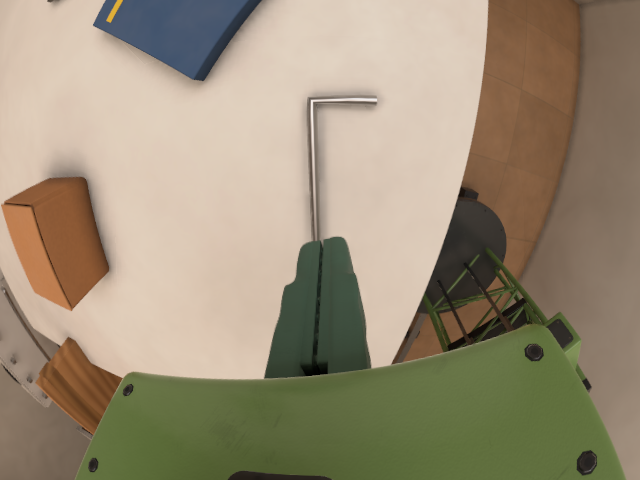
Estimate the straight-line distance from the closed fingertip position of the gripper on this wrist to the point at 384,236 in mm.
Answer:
147

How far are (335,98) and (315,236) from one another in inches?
5.42

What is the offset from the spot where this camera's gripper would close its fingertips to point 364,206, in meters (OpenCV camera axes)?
(0.041, -0.034, 0.116)

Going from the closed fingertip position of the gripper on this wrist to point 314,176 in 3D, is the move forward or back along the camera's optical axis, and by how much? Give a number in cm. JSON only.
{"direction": "forward", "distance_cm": 9.3}

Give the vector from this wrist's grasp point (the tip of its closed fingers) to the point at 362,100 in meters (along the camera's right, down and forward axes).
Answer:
(0.033, -0.122, 0.058)

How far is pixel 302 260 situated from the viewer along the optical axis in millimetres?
111

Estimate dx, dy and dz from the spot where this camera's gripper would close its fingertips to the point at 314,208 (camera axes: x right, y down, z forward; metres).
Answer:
(-0.010, -0.031, 0.109)

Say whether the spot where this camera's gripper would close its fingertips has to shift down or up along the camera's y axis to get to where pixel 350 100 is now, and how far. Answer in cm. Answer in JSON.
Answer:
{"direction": "up", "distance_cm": 12.2}

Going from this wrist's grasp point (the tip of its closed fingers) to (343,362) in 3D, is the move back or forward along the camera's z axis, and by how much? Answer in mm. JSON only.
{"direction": "back", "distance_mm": 86}

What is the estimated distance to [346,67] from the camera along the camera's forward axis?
0.198m

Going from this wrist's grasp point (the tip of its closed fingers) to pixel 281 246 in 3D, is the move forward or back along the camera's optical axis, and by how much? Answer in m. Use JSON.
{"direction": "forward", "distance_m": 0.142}

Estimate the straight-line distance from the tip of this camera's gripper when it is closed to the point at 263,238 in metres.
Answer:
0.154

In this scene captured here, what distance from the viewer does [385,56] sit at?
19.0 cm

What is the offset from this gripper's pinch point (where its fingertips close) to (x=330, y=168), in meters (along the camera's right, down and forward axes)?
(0.006, -0.069, 0.099)

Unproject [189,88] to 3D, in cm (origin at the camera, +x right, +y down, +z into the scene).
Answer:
(-13.0, -15.1, 20.7)

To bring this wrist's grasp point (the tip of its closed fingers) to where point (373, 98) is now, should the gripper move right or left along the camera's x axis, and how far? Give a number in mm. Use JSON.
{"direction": "right", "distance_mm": 43}

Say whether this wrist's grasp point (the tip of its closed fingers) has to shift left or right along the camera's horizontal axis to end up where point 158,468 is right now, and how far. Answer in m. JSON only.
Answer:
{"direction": "left", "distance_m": 0.035}

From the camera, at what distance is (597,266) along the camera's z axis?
64.9cm
